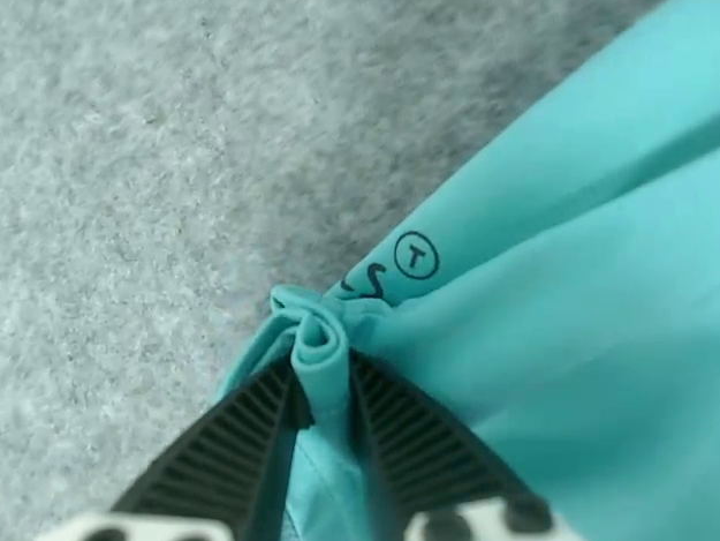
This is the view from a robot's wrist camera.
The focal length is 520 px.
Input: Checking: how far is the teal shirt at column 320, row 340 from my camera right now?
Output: 12.1cm
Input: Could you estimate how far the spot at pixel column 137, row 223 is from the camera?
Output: 15.9cm
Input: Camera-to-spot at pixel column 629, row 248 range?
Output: 11.1cm
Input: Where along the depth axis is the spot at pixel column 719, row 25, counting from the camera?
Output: 10.6cm
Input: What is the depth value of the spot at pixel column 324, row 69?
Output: 14.4cm
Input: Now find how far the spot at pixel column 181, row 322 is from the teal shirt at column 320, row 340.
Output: 5.6cm
